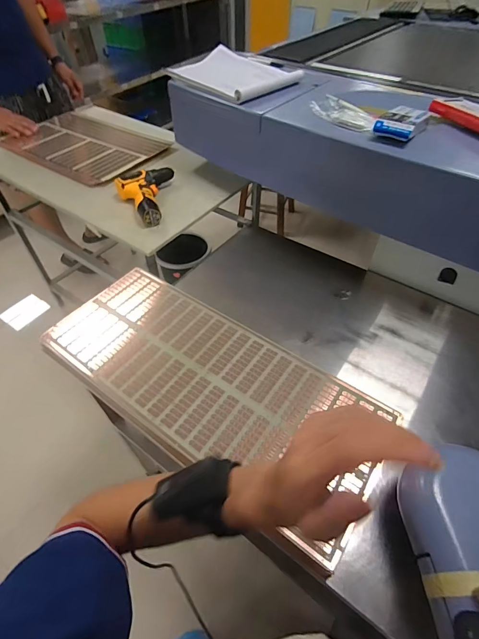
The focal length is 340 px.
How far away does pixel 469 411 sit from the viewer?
0.577m

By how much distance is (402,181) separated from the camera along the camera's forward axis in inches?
30.42

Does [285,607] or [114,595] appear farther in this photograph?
[285,607]

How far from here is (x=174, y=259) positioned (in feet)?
4.717

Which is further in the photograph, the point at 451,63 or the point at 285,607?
the point at 451,63

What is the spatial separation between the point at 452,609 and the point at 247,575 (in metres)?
0.691

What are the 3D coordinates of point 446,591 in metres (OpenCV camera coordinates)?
(0.216, 0.284, 0.357)

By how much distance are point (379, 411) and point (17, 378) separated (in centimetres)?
191.3

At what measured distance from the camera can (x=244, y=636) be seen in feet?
2.738

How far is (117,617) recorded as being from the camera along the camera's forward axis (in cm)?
28.2

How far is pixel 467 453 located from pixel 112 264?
1.691 meters

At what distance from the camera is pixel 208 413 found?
0.557 meters

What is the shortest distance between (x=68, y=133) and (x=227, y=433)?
1.153 metres

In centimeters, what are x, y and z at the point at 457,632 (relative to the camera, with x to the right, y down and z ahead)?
(21.2, 30.5, 33.2)

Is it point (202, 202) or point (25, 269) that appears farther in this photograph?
point (25, 269)

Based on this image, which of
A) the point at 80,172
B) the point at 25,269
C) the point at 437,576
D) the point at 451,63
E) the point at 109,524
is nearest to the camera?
the point at 109,524

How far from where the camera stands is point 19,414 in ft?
6.009

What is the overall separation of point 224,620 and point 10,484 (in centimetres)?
171.6

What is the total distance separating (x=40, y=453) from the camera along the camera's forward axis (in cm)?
200.3

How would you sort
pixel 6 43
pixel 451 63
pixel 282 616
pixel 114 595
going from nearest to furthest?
pixel 114 595 → pixel 282 616 → pixel 6 43 → pixel 451 63

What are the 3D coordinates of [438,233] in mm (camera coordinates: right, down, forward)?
(426, -184, 731)

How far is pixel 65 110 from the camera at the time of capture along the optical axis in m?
1.380

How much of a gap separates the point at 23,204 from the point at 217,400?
120.6cm
